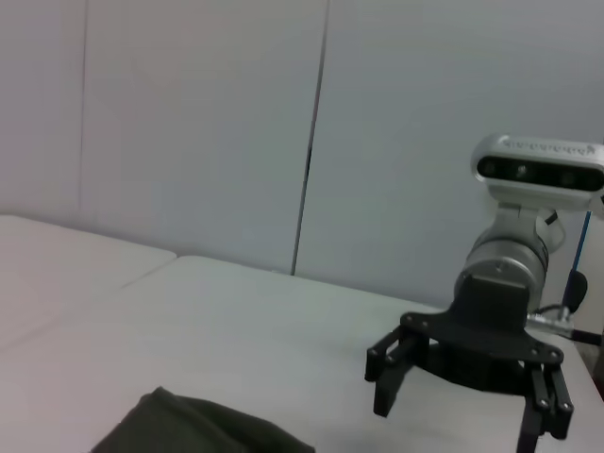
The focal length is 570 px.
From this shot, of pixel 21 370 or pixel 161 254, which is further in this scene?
pixel 161 254

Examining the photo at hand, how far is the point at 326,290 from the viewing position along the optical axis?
848mm

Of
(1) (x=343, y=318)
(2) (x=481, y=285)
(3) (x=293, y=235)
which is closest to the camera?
(2) (x=481, y=285)

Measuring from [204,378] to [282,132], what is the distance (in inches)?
16.54

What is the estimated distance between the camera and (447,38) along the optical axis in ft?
2.524

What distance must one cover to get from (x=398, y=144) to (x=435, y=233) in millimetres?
139

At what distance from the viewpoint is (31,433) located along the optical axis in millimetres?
442

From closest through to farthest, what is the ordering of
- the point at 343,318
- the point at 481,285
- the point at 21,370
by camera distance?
1. the point at 481,285
2. the point at 21,370
3. the point at 343,318

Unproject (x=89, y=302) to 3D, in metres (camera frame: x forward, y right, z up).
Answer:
(0.694, -0.248, -0.087)

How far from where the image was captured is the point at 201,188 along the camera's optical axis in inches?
35.61

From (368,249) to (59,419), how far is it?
1.681 feet

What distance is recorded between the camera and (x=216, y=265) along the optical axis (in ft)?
2.931

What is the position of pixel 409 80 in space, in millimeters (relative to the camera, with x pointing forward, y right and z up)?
(793, 155, 206)

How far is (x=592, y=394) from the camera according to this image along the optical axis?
24.87 inches

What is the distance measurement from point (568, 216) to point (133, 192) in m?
0.651

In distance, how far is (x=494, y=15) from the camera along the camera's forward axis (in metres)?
0.750

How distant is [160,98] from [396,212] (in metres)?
0.398

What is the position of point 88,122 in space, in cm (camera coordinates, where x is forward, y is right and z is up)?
(92.5, -33.2, 17.3)

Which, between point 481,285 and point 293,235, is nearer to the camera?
point 481,285

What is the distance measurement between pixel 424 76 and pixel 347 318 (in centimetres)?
34.4

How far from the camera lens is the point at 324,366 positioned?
2.007 feet

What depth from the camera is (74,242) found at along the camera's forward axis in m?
0.913

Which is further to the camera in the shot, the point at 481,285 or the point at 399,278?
the point at 399,278
